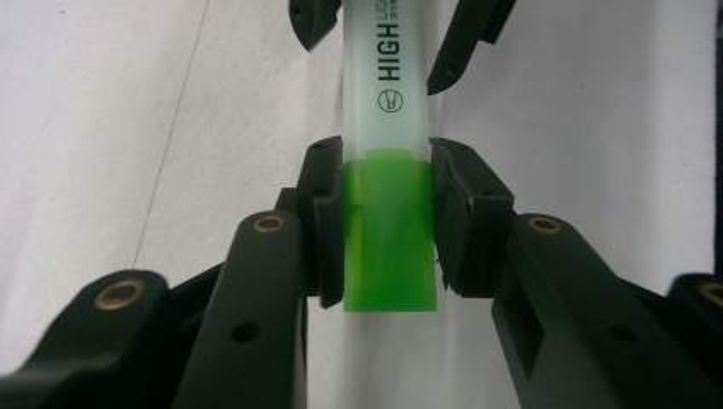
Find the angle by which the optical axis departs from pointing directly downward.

Roughly 11°.

